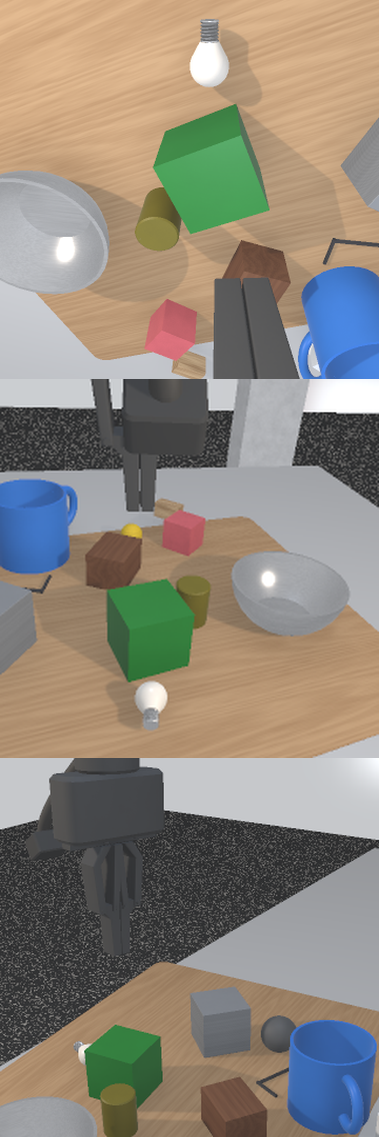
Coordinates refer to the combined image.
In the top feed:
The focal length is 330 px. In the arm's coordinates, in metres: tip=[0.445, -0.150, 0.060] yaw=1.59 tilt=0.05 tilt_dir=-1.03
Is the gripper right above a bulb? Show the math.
Bulb: at (209, 57)
Going straight down, the gripper lands at: (230, 168)
Offset right in the picture: about -0.014 m
Offset up in the picture: about 0.058 m
Picture right, in the arm's axes = (cos(yaw), sin(yaw)) = (cos(1.59), sin(1.59)) = (-0.019, 1.000)
Picture up, in the arm's axes = (-sin(yaw), cos(yaw)) = (-1.000, -0.019)
Move = offset right * picture right + offset up * picture up = -0.014 * (-0.019, 1.000) + 0.058 * (-1.000, -0.019) = (-0.058, -0.015) m
New position = tip + move = (0.445, -0.150) + (-0.058, -0.015) = (0.387, -0.165) m
Length of the move = sqrt((-0.058)^2 + (-0.015)^2) = 0.060 m
Lined up (within 0.02 m)? 0.060 >= 0.02, so no
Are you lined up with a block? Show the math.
Block: at (211, 171)
Going straight down, the gripper lands at: (230, 168)
Offset right in the picture: about -0.012 m
Offset up in the picture: about -0.002 m
Picture right, in the arm's axes = (cos(yaw), sin(yaw)) = (cos(1.59), sin(1.59)) = (-0.019, 1.000)
Picture up, in the arm's axes = (-sin(yaw), cos(yaw)) = (-1.000, -0.019)
Move = offset right * picture right + offset up * picture up = -0.012 * (-0.019, 1.000) + (-0.002) * (-1.000, -0.019) = (0.002, -0.012) m
New position = tip + move = (0.445, -0.150) + (0.002, -0.012) = (0.447, -0.162) m
Length of the move = sqrt(0.002^2 + (-0.012)^2) = 0.012 m
Lined up (within 0.02 m)? 0.012 < 0.02, so yes
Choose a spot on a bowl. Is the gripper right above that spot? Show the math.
Bowl: at (33, 232)
Going straight down, the gripper lands at: (230, 168)
Offset right in the picture: about -0.177 m
Offset up in the picture: about -0.095 m
Picture right, in the arm's axes = (cos(yaw), sin(yaw)) = (cos(1.59), sin(1.59)) = (-0.019, 1.000)
Picture up, in the arm's axes = (-sin(yaw), cos(yaw)) = (-1.000, -0.019)
Move = offset right * picture right + offset up * picture up = -0.177 * (-0.019, 1.000) + (-0.095) * (-1.000, -0.019) = (0.098, -0.175) m
New position = tip + move = (0.445, -0.150) + (0.098, -0.175) = (0.543, -0.325) m
Length of the move = sqrt(0.098^2 + (-0.175)^2) = 0.201 m
Lined up (within 0.02 m)? 0.201 >= 0.02, so no
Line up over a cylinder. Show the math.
Cylinder: at (158, 221)
Going straight down, the gripper lands at: (230, 168)
Offset right in the picture: about -0.052 m
Offset up in the picture: about -0.053 m
Picture right, in the arm's axes = (cos(yaw), sin(yaw)) = (cos(1.59), sin(1.59)) = (-0.019, 1.000)
Picture up, in the arm's axes = (-sin(yaw), cos(yaw)) = (-1.000, -0.019)
Move = offset right * picture right + offset up * picture up = -0.052 * (-0.019, 1.000) + (-0.053) * (-1.000, -0.019) = (0.054, -0.051) m
New position = tip + move = (0.445, -0.150) + (0.054, -0.051) = (0.499, -0.201) m
Length of the move = sqrt(0.054^2 + (-0.051)^2) = 0.074 m
Lined up before the move (within 0.02 m)? 0.074 >= 0.02, so no
